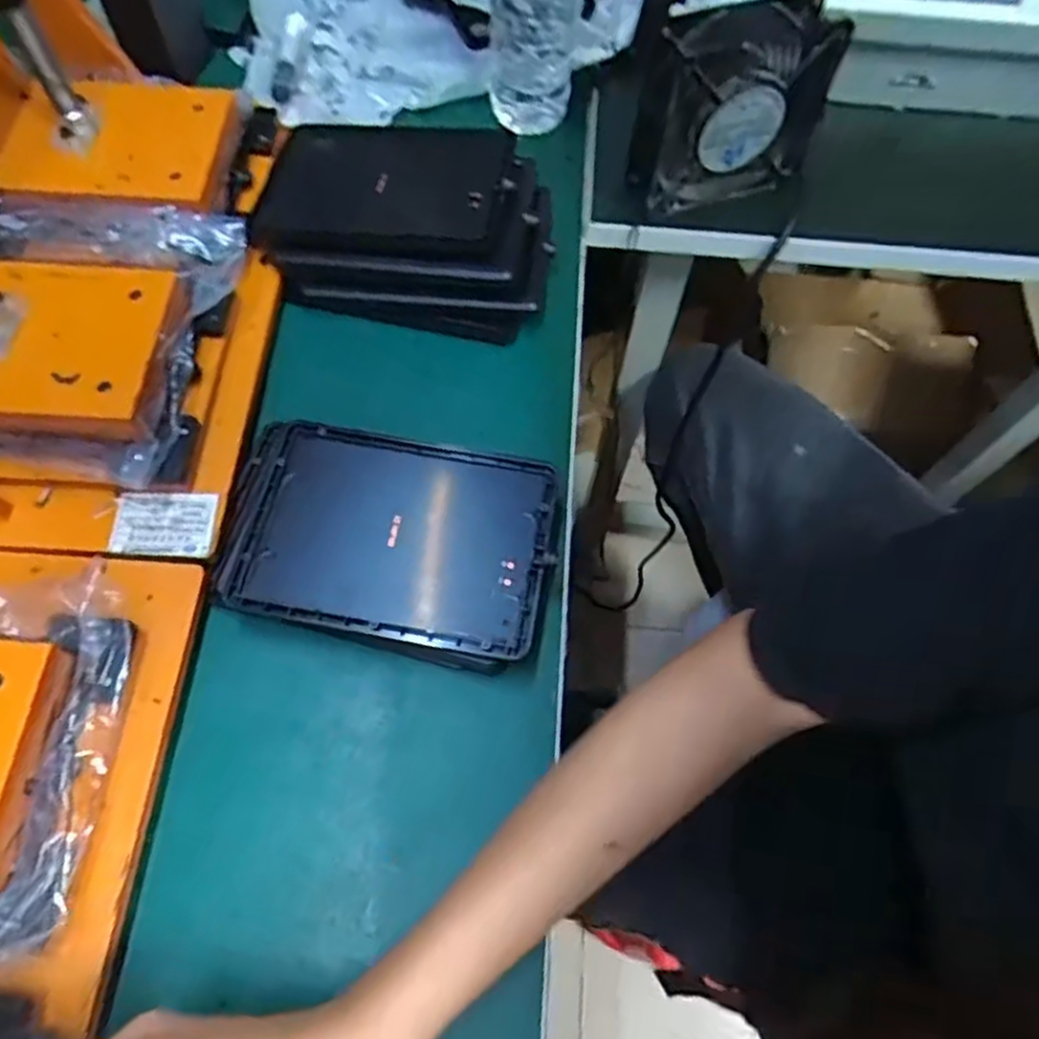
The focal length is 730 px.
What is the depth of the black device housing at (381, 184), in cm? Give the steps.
Edge pixels: (264, 189), (499, 194)
True span: about 15.9 cm
Span in the image = sqrt((499 - 264)^2 + (194 - 189)^2) = 235 px
Distance from the camera = focal length * true span / span in the image = 730 * 15.9 / 235 = 49.4 cm
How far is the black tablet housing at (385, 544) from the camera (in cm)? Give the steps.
Edge pixels: (234, 500), (548, 575)
True span: about 17.9 cm
Span in the image = sqrt((548 - 234)^2 + (575 - 500)^2) = 323 px
Distance from the camera = focal length * true span / span in the image = 730 * 17.9 / 323 = 40.5 cm
